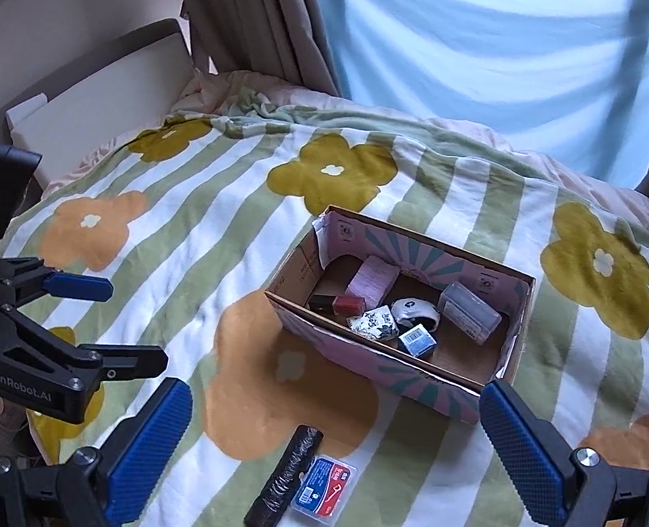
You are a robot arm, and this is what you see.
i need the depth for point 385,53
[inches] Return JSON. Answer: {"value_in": 37.1}
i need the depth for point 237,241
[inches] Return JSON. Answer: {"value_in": 24.3}
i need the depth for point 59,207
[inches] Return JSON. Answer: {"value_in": 25.5}
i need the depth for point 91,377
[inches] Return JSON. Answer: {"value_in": 4.7}
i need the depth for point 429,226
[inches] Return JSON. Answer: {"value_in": 22.0}
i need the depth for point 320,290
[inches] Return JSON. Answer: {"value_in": 21.0}
